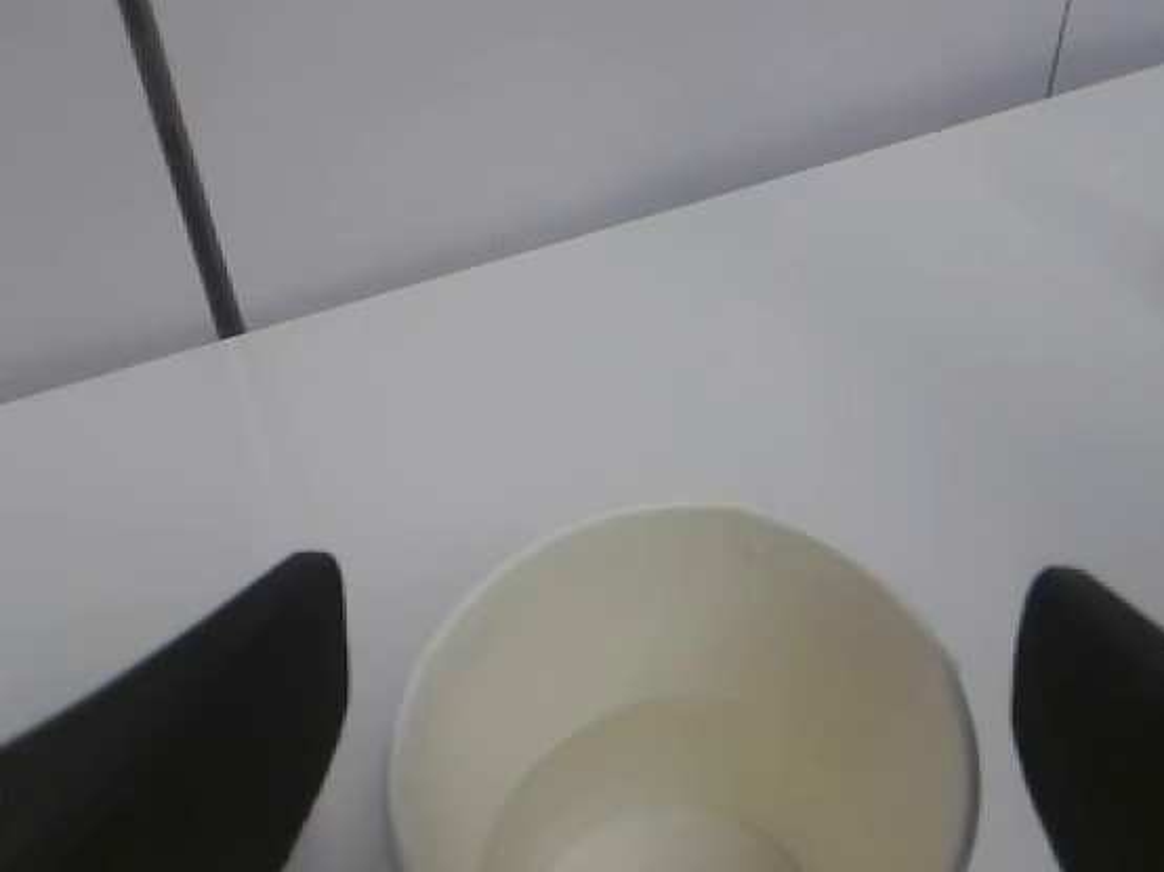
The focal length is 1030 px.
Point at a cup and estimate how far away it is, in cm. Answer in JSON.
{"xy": [686, 702], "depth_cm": 17.3}
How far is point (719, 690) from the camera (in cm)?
16.9
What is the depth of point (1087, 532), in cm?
26.6
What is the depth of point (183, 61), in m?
0.295
